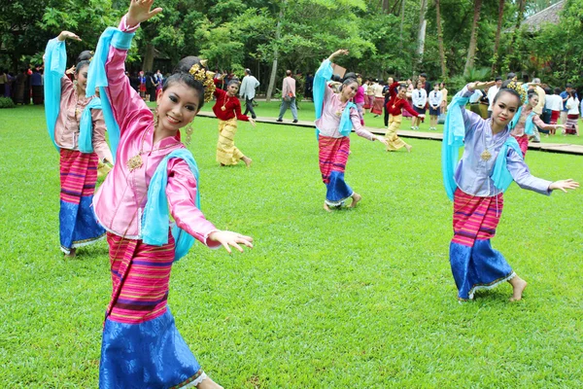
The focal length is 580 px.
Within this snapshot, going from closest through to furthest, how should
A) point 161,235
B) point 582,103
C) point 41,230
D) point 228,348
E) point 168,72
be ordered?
1. point 161,235
2. point 228,348
3. point 41,230
4. point 582,103
5. point 168,72

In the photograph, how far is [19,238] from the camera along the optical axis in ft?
19.1

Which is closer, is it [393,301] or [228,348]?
[228,348]

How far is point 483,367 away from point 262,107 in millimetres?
24246

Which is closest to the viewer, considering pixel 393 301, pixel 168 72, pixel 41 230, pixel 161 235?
pixel 161 235

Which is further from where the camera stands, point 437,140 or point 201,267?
point 437,140

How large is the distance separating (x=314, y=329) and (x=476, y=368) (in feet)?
3.57

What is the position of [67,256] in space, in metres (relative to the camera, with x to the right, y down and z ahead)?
(-2.04, 0.56, 5.30)

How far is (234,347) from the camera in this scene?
3.71m

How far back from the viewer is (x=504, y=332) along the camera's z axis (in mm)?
4090

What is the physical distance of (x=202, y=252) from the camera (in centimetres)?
559

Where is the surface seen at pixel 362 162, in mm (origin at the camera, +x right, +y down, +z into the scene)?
(1418, -627, 11547)

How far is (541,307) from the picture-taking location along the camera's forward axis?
14.9 ft

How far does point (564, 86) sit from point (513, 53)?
3.05 meters

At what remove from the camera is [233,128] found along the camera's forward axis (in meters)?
11.0

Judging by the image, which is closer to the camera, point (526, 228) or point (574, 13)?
point (526, 228)

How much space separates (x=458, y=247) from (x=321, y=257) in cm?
143

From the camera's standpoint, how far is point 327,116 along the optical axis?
7.70 m

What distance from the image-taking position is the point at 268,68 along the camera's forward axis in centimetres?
3375

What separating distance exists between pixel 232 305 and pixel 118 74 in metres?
2.08

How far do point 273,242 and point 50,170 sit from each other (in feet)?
17.1

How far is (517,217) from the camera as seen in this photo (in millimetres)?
7477

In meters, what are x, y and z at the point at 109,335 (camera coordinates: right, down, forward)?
(-0.86, 0.67, 2.75)
